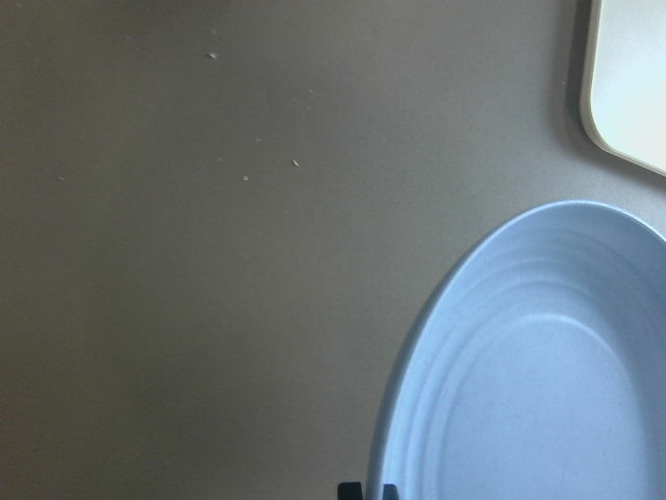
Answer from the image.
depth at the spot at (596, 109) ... 363 millimetres
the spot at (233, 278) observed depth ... 249 millimetres
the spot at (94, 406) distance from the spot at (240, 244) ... 101 millimetres
